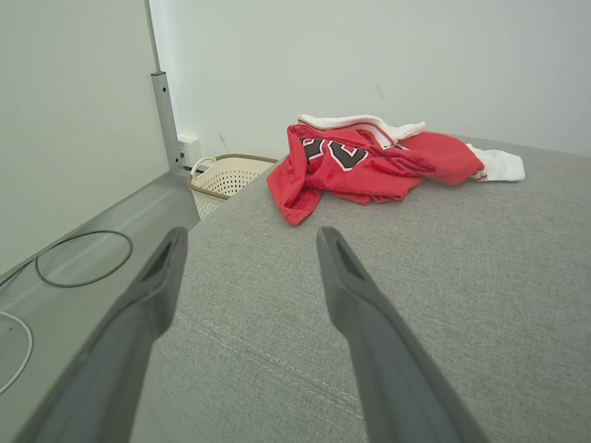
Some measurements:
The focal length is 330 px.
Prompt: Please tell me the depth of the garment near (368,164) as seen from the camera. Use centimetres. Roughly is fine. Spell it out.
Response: Thirty-four centimetres.

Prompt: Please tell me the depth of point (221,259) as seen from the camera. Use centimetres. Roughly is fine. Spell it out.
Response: Twenty-nine centimetres.

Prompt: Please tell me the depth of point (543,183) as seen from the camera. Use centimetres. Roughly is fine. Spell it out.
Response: Thirty-five centimetres.

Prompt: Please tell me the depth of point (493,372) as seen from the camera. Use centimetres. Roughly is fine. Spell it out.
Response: Twenty-one centimetres.

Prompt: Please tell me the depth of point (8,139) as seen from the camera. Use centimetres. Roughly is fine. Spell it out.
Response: Fifty-three centimetres.

